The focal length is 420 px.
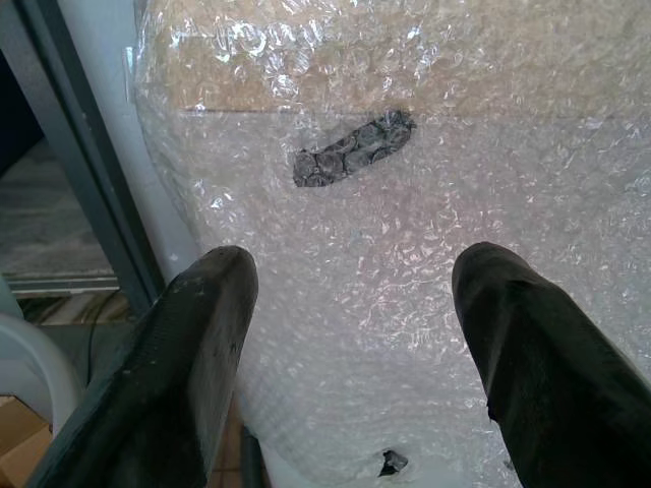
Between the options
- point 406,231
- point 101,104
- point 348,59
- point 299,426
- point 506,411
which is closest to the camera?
point 506,411

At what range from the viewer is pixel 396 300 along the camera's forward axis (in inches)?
7.96

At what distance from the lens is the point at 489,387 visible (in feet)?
0.27

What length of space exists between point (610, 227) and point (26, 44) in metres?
0.76

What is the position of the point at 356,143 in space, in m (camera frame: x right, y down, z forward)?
(0.011, -0.039, 0.163)

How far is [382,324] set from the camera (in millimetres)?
210

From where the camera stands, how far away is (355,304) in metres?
0.20

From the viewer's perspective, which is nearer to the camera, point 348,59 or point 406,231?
point 348,59

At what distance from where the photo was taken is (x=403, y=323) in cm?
21.0

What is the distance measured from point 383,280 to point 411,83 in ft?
0.29

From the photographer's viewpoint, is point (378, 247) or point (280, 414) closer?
point (378, 247)

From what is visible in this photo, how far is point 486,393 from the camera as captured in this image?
0.278ft

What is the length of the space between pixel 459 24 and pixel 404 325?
136 millimetres

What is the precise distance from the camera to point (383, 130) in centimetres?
15.9

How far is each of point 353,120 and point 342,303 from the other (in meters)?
0.09

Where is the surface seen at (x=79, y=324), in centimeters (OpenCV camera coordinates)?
(-60.7, 19.7, 100.2)

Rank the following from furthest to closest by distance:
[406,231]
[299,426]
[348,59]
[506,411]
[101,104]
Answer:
[101,104]
[299,426]
[406,231]
[348,59]
[506,411]

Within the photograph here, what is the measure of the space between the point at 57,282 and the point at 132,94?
1111 millimetres

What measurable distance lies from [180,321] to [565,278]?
0.18 m

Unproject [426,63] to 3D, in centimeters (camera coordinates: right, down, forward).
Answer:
(3.5, -6.4, 14.7)

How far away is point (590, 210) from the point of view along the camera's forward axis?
0.17m

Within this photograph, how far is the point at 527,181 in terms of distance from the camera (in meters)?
0.17

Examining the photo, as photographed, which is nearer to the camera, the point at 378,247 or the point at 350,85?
the point at 350,85
